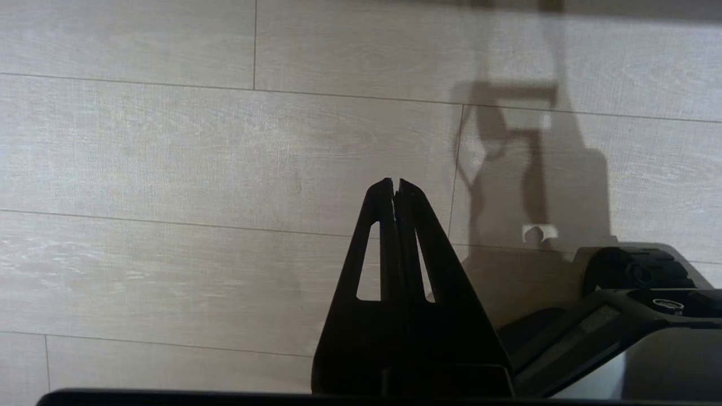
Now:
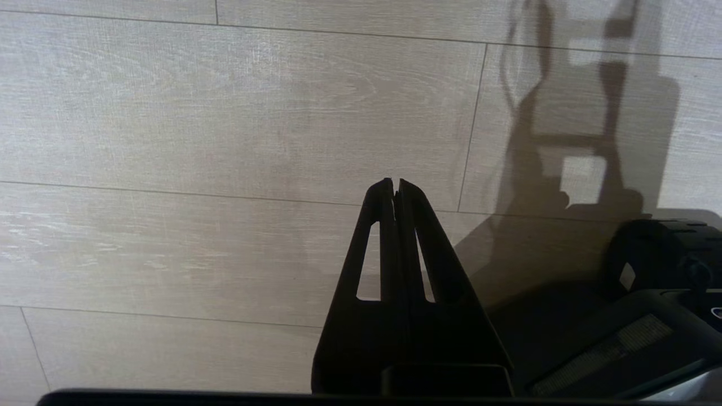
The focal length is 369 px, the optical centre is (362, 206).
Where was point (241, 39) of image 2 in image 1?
[271, 101]
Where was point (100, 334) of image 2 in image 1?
[114, 364]
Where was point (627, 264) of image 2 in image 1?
[597, 286]
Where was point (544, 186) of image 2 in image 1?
[521, 221]
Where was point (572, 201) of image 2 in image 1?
[545, 235]
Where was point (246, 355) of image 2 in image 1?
[252, 387]
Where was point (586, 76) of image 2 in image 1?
[544, 129]
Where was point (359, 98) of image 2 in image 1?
[362, 146]
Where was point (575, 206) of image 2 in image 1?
[548, 239]
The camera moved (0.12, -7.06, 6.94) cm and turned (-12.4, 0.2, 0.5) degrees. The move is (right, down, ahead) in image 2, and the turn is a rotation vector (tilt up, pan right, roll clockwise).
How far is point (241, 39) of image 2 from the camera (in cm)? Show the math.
Same point in image 1: (271, 101)
Lens distortion: small
With the camera's turn undone = (271, 101) rotated by (12.4, -0.2, -0.5) degrees = (260, 8)
Parallax in y = 8 − 39 = -31 px
Pixels from centre = 8 − 206 = -198 px
Depth = (focal length × move down − pixels from centre × move ahead) / parallax = (369 × (-7.06) − (-198) × 6.94) / (-31) = (-2605.14 − (-1374.12)) / (-31) = -1231.02 / (-31) = 39.7 cm
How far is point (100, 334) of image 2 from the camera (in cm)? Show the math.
Same point in image 1: (114, 364)
Lens distortion: small
With the camera's turn undone = (114, 364) rotated by (12.4, -0.2, -0.5) degrees = (129, 278)
Parallax in y = 278 − 334 = -56 px
Pixels from centre = 278 − 206 = 72 px
Depth = (focal length × move down − pixels from centre × move ahead) / parallax = (369 × (-7.06) − 72 × 6.94) / (-56) = (-2605.14 − 499.68) / (-56) = -3104.82 / (-56) = 55.4 cm
